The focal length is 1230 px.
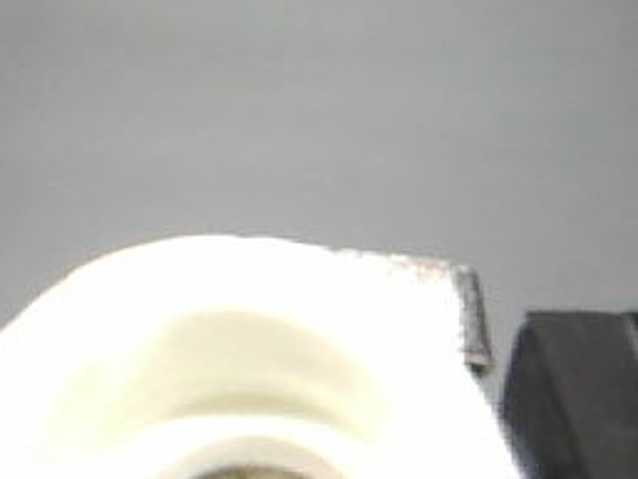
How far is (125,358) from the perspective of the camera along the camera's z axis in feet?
0.358

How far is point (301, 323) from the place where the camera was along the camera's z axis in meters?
0.109

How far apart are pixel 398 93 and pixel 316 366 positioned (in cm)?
170.6

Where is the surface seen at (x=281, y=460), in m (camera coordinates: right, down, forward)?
(-0.003, 0.019, 0.110)

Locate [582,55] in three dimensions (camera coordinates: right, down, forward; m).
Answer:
(0.403, -0.282, 1.901)

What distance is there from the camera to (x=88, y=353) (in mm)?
108

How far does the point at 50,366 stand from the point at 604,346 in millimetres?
50

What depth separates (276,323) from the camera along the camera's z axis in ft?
0.358

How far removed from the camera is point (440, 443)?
0.106m

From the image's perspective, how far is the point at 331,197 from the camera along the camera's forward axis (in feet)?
5.384

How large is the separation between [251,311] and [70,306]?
0.052 feet

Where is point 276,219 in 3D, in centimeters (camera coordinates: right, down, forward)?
(-5.4, -2.5, 159.8)

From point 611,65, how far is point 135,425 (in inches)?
73.12

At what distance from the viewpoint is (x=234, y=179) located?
64.79 inches

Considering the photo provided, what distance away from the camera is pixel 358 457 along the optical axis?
0.109 m

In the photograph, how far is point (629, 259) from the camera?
161.9 centimetres

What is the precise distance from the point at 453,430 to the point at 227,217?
149.6cm
